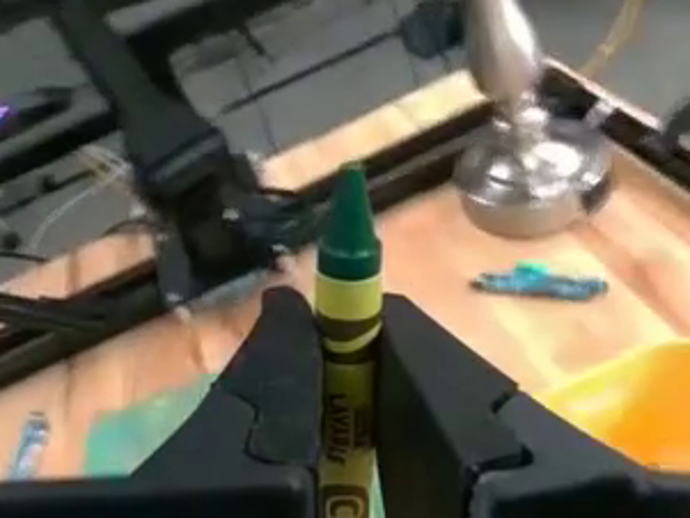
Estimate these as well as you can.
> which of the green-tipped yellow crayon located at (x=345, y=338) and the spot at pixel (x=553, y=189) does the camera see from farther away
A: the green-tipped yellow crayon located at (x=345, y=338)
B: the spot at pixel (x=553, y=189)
B
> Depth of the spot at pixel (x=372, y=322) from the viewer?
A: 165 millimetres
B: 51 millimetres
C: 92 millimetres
C
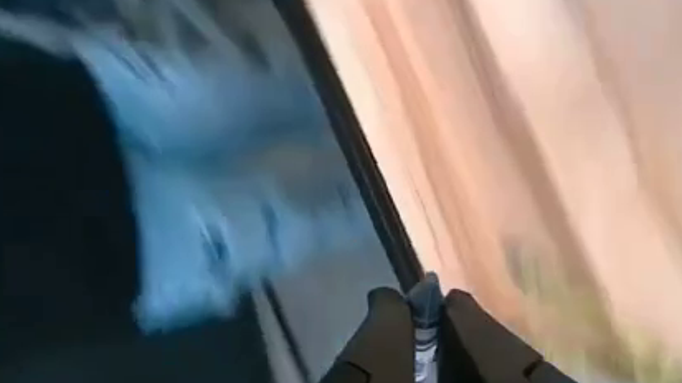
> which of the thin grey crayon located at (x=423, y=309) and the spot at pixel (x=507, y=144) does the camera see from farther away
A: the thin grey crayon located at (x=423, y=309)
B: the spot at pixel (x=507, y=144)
B
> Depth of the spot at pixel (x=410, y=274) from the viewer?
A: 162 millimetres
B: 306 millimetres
B
